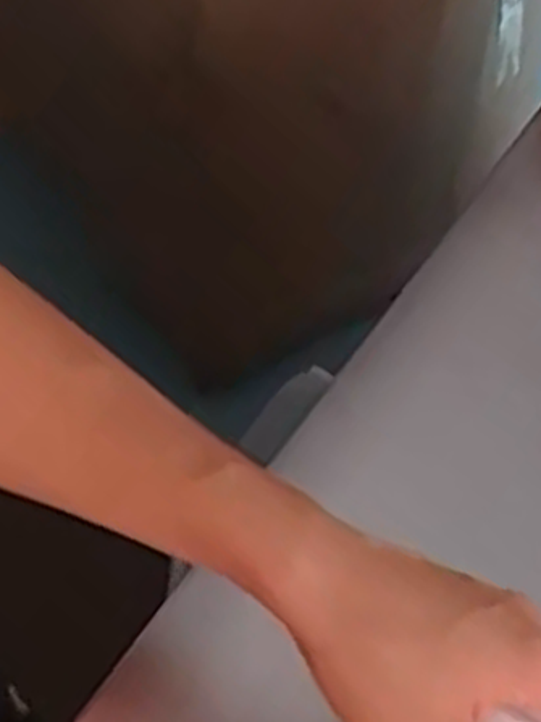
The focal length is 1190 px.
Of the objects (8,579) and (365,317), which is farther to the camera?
(365,317)

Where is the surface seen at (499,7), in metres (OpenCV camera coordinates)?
(0.278, -0.430, 1.434)

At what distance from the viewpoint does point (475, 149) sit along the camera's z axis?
155.7 cm

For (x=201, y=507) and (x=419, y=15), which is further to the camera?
(x=419, y=15)

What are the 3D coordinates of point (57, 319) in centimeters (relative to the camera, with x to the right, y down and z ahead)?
(-8.2, -1.6, 45.5)

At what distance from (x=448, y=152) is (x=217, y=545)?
4.006 ft

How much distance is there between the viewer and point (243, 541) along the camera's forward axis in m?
0.413

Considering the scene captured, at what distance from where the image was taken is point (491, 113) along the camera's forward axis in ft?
5.062

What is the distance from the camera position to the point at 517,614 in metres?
0.419

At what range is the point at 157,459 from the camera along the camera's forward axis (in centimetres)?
42.6

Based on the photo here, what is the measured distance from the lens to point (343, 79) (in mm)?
1408

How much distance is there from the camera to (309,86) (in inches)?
53.60

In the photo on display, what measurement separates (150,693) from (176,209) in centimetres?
85.1

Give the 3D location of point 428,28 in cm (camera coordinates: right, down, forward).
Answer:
(19.8, -41.7, 147.6)

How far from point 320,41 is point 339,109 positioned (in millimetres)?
131

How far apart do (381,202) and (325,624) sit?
1.223 metres

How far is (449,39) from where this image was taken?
58.47 inches

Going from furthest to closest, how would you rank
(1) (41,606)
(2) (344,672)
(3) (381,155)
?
(3) (381,155) > (1) (41,606) > (2) (344,672)

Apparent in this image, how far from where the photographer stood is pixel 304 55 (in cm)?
131.7

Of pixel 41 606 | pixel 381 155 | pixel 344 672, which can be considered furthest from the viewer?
pixel 381 155

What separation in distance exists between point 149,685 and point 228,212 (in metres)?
0.820

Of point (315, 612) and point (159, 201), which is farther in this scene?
point (159, 201)

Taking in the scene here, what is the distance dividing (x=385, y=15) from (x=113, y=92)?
1.067 feet
